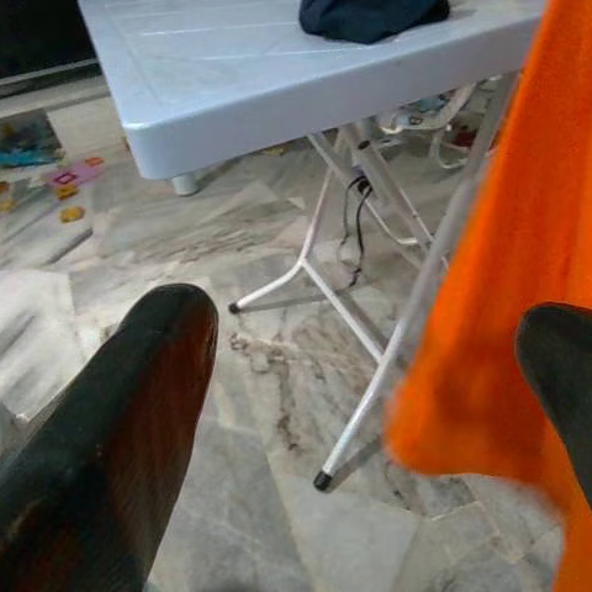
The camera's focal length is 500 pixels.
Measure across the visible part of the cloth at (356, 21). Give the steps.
True size: about 12.4 cm
Edge pixels: (300, 21), (434, 21)
Apparent size = 434 - 300 = 134 px
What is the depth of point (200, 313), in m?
0.089
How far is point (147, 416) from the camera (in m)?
0.066
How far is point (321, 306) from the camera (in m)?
1.255
